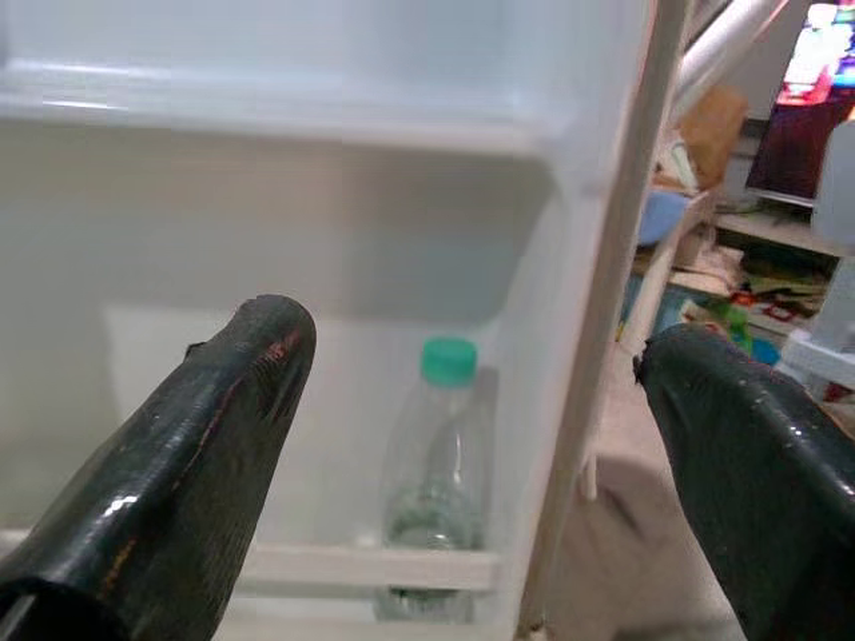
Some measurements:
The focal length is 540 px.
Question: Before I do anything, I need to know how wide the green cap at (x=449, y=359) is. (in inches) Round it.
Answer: 1 in

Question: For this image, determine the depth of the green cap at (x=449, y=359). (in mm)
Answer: 284 mm

